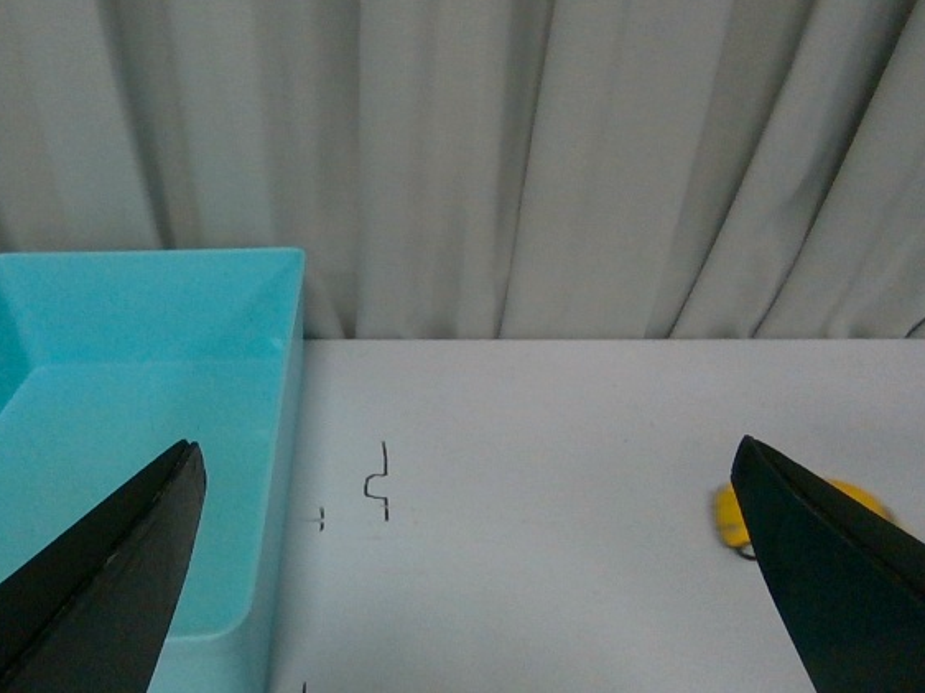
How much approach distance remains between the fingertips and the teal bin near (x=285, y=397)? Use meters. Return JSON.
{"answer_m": 0.229}
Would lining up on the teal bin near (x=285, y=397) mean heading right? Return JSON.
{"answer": false}
